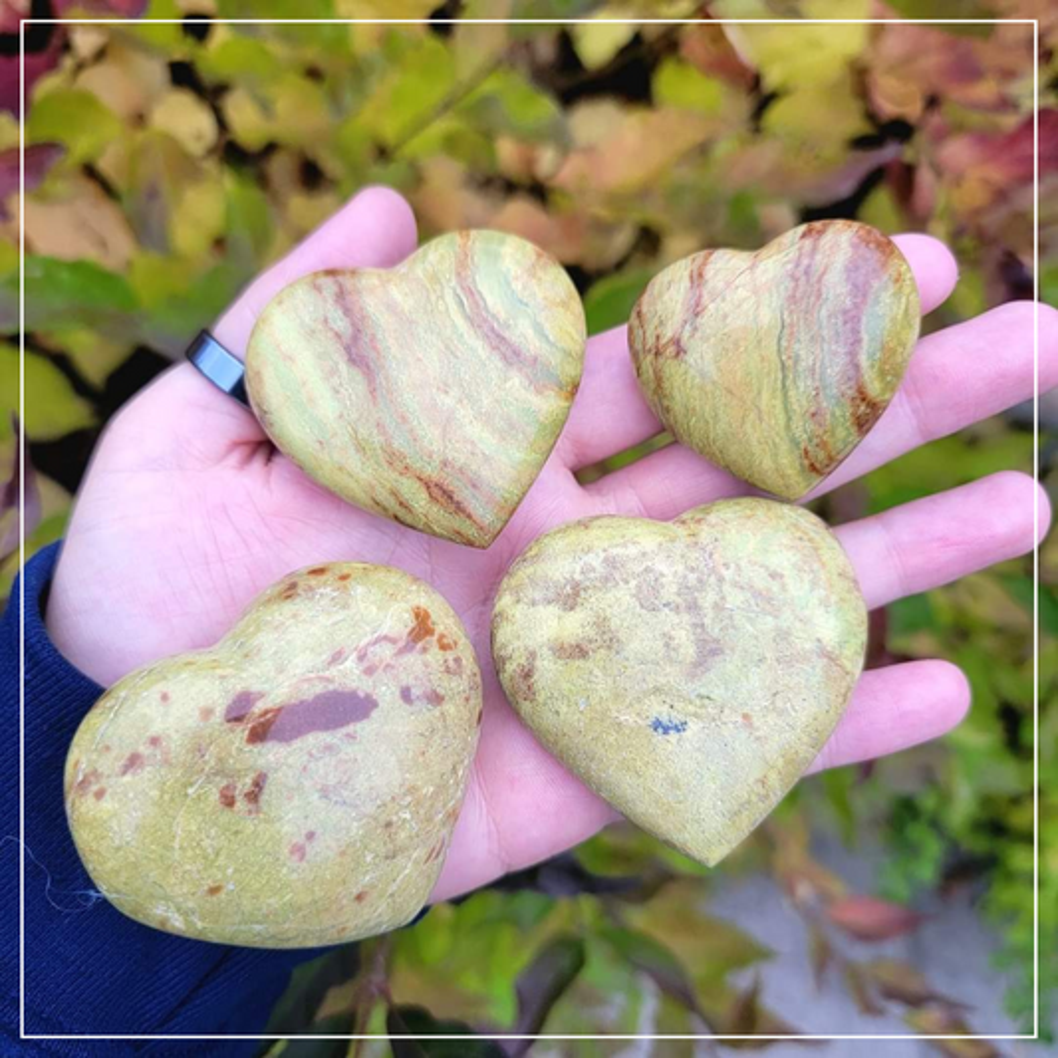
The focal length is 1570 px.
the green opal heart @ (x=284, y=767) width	7 centimetres.
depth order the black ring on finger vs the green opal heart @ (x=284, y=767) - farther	The black ring on finger.
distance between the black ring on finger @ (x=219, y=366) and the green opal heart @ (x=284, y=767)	8 centimetres.
